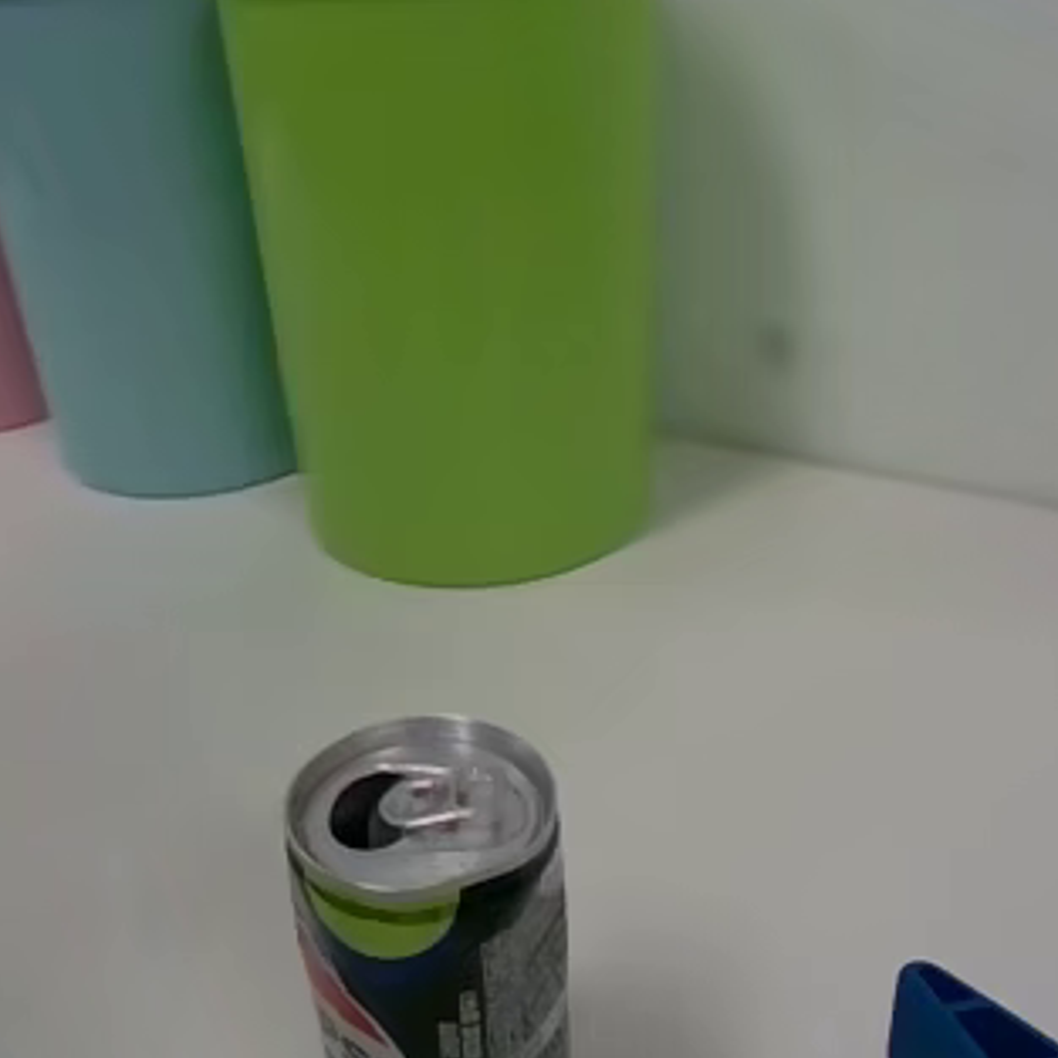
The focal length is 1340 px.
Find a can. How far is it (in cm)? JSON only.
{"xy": [437, 968], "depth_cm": 24.1}
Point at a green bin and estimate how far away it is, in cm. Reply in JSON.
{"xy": [458, 248], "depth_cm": 45.4}
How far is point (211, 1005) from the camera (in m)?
0.350
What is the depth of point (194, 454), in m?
0.606
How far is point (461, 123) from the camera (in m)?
0.430
